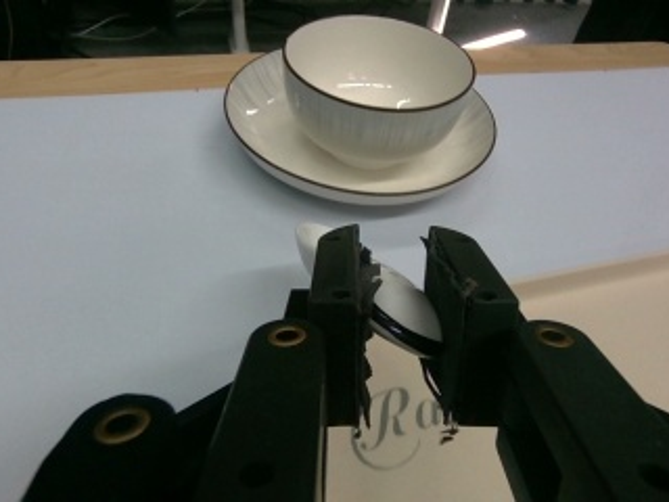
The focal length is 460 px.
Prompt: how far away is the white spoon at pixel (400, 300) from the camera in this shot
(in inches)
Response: About 3.8 inches

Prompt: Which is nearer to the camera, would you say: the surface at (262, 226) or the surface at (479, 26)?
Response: The surface at (262, 226)

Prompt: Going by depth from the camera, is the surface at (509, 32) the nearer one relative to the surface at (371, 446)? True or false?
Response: False

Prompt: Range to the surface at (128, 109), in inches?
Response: About 13.1 inches

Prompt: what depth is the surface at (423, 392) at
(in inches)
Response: About 8.0 inches

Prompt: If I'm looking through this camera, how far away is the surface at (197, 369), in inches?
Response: About 8.1 inches

